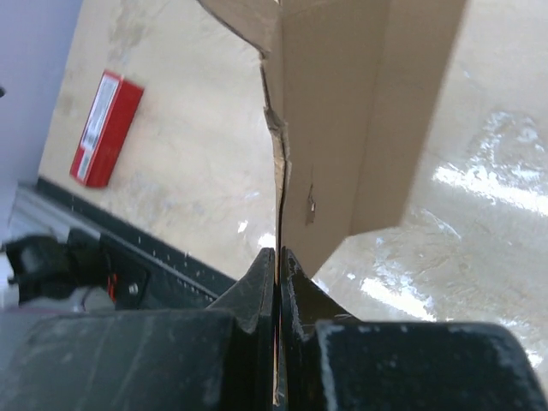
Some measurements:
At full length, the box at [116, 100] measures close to 182mm.
